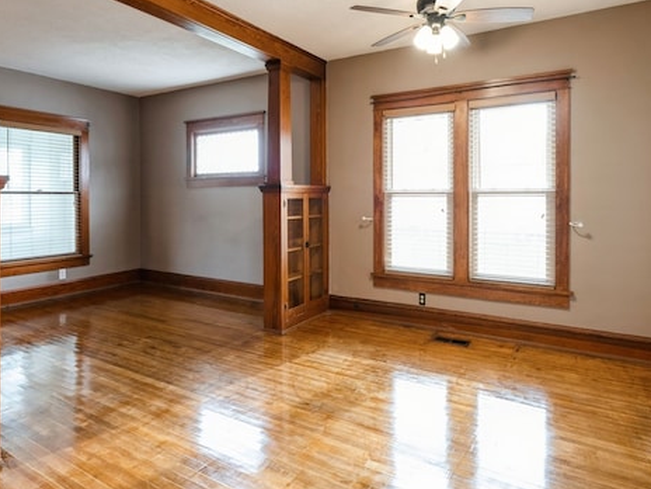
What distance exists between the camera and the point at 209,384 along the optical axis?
319 cm

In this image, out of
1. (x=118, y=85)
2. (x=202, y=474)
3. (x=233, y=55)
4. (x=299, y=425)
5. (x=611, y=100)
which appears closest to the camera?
(x=202, y=474)

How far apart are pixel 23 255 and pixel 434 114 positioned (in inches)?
204

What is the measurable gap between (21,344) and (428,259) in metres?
3.86

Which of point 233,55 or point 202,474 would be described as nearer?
point 202,474

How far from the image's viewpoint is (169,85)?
19.3 feet

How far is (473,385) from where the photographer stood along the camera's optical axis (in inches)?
119

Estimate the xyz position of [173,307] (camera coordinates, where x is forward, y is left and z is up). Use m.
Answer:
(5.37, 1.82, -0.73)

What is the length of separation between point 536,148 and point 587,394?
2024 millimetres

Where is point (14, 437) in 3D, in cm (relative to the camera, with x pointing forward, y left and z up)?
(258, 171, -105)

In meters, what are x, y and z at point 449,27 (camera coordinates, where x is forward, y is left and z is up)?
(2.81, -0.87, 1.52)

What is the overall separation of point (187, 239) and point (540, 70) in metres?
4.97

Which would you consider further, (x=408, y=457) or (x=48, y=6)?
(x=48, y=6)

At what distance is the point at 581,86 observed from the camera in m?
3.37

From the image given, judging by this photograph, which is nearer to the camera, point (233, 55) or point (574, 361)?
point (574, 361)

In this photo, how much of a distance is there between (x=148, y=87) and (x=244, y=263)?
2859 mm

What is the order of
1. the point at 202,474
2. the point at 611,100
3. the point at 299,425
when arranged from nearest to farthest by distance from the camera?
the point at 202,474 < the point at 299,425 < the point at 611,100

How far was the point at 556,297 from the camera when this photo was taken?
363 cm

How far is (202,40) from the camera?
4.16 m

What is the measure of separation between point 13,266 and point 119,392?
10.9 ft

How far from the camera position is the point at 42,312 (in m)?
5.24

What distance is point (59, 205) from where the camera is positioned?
19.2 feet

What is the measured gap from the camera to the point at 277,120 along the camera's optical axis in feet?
13.7
